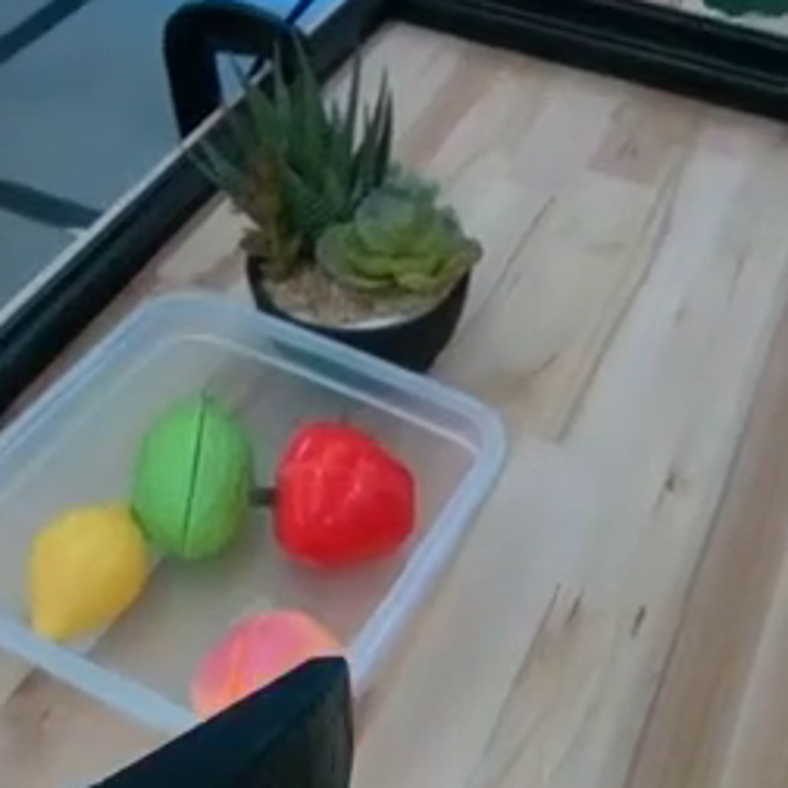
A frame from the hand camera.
If the lemon located at (x=85, y=561) and the red fruit located at (x=342, y=520) swapped places, would the lemon located at (x=85, y=561) end up farther right in the picture?

Yes

Suppose the potted plant located at (x=358, y=245) and the lemon located at (x=85, y=561) swapped spots. In the image, which side of the potted plant located at (x=358, y=245) would the lemon located at (x=85, y=561) then be on: left or right?

Right

Picture a shutter sliding up over the image from the bottom. Which gets covered first: the lemon located at (x=85, y=561) or the potted plant located at (x=358, y=245)?

The lemon

If the photo were a map with north at the top, would the potted plant located at (x=358, y=245) be south of the lemon located at (x=85, y=561)?

No

